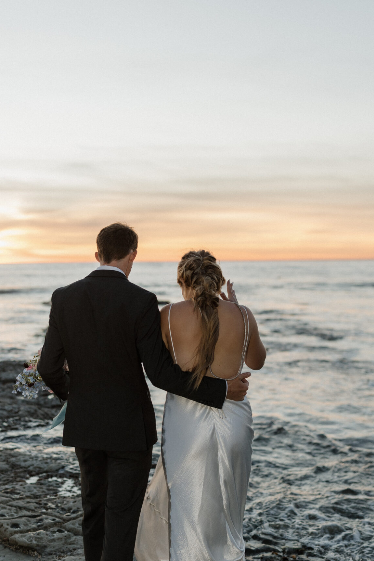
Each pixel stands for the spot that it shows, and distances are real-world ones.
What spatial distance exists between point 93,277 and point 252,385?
8.54m

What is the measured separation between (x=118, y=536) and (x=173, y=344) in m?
1.09

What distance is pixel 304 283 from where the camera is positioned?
5310cm

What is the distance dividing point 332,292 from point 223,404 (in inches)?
1529

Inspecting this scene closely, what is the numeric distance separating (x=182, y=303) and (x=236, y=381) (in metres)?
0.55

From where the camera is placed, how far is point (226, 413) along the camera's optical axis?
3.26 metres

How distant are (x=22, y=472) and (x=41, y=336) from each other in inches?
470

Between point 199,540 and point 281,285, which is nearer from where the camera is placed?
point 199,540

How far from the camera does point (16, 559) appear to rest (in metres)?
4.01

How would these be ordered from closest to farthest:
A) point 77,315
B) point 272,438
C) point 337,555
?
1. point 77,315
2. point 337,555
3. point 272,438

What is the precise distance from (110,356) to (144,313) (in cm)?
30

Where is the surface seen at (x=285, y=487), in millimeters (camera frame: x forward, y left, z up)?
(5963, -1047, -2209)

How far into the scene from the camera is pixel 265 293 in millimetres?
40195

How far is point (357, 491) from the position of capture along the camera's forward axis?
5.91 metres

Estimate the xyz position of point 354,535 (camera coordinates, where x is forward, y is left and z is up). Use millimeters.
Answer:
(4850, -1446, -2211)

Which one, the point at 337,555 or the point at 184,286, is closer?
the point at 184,286

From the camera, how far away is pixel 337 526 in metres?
5.03

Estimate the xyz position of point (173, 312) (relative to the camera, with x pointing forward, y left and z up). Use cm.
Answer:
(321, 8, -19)

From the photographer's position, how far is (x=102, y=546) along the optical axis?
10.5 ft

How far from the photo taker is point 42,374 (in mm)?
3119

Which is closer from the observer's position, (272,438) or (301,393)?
(272,438)

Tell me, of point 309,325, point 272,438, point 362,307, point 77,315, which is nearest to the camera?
point 77,315

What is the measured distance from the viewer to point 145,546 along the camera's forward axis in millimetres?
3551
